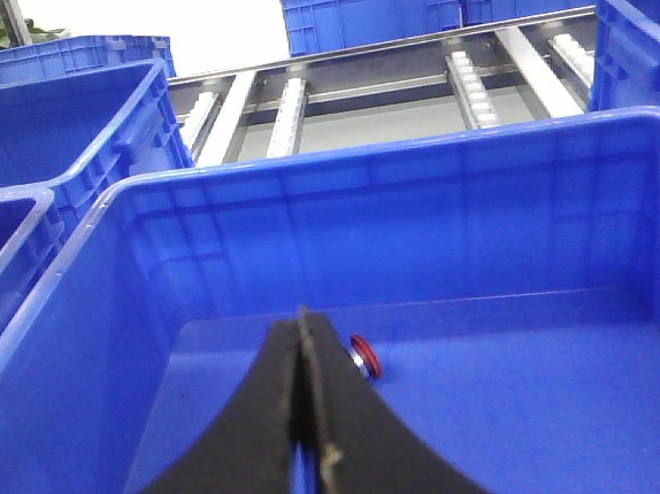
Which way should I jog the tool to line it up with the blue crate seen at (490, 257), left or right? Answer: right
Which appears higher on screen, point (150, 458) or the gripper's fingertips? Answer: the gripper's fingertips
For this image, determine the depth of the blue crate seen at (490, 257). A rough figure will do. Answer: 19 in
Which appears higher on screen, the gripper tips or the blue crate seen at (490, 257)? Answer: the blue crate seen at (490, 257)
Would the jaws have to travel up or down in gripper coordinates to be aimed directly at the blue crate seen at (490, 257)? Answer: down
